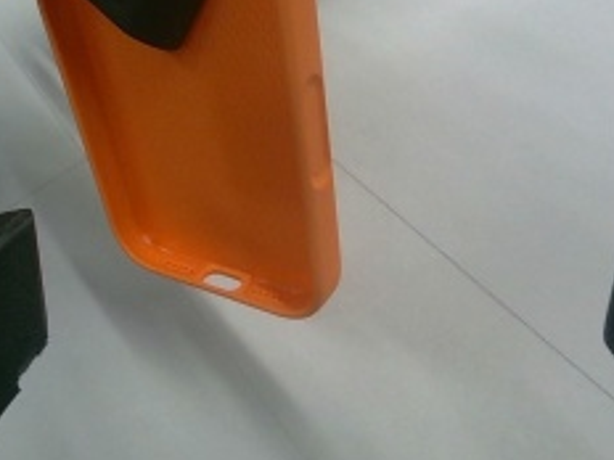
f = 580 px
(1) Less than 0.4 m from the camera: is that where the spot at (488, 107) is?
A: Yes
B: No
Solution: A
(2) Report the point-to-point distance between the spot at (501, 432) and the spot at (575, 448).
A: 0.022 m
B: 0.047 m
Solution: A
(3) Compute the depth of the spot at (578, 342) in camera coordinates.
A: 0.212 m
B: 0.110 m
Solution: A
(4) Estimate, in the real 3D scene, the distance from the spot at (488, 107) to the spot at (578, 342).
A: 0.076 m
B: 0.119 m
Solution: B
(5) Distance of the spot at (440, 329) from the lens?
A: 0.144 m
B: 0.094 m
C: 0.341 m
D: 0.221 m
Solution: D
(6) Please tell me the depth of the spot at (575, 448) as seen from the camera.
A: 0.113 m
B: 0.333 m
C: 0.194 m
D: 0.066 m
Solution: C
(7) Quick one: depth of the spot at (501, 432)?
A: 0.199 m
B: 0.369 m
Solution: A
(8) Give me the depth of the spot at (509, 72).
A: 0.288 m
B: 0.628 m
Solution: A
